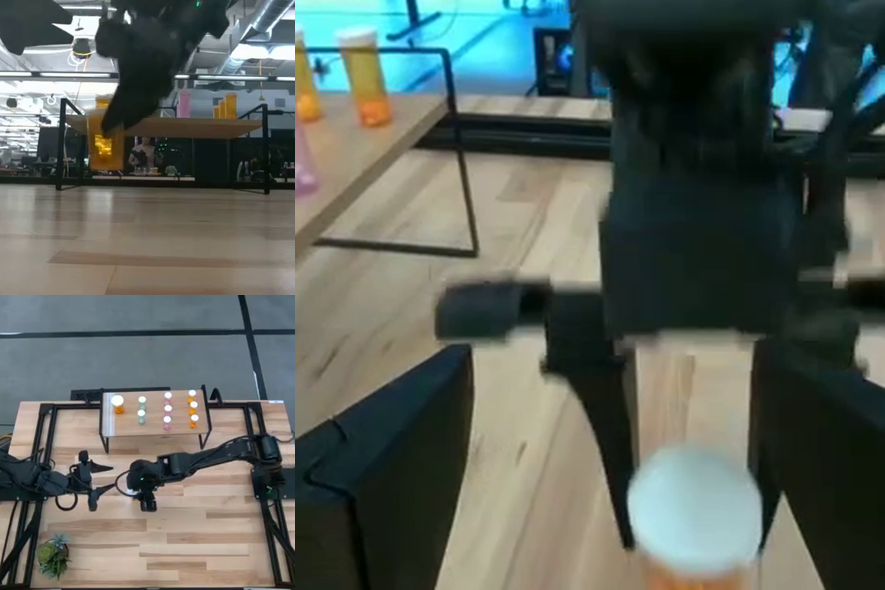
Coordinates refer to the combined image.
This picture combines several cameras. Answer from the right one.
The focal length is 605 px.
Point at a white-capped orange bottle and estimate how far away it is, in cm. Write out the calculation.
Position in the image: (694, 519)
Endpoints: (630, 519), (761, 519)
Span in the image = 761 - 630 = 131 px
True span ~ 4.4 cm
Distance from the camera = focal length * true span / span in the image = 605 * 4.4 / 131 = 20.3 cm
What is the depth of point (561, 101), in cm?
84.4
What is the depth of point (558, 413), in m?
0.385
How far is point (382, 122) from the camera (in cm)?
41.2
